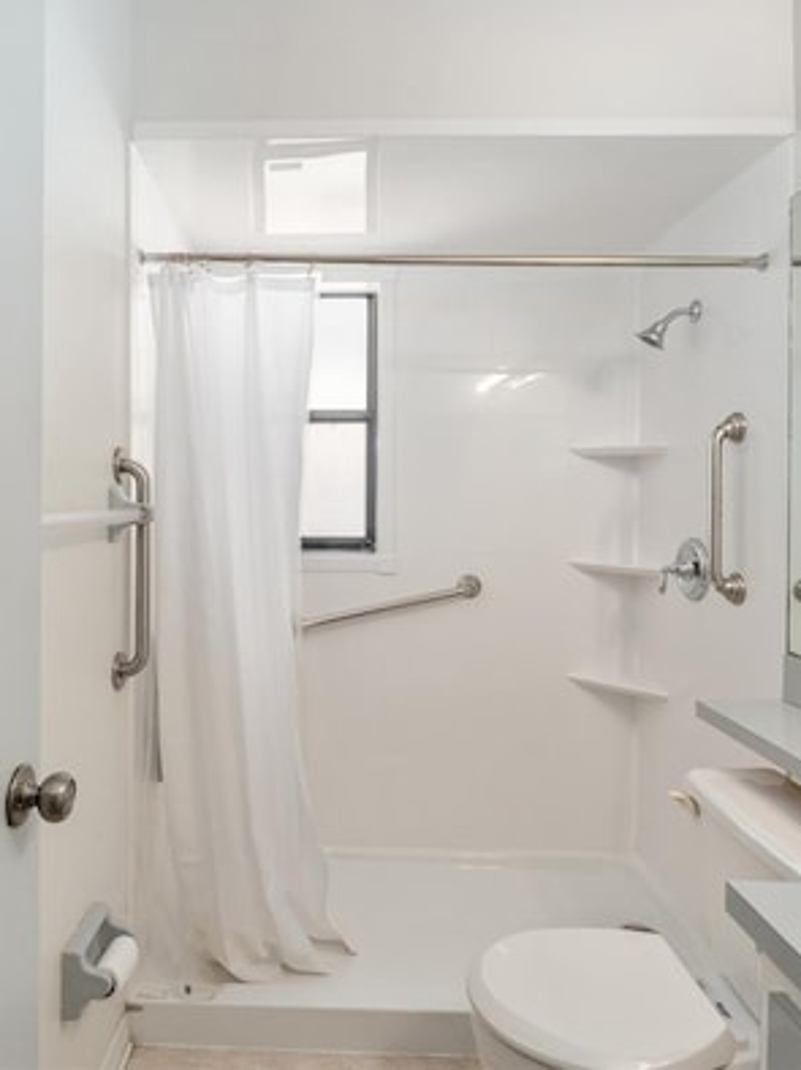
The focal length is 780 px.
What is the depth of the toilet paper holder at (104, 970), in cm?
137.5
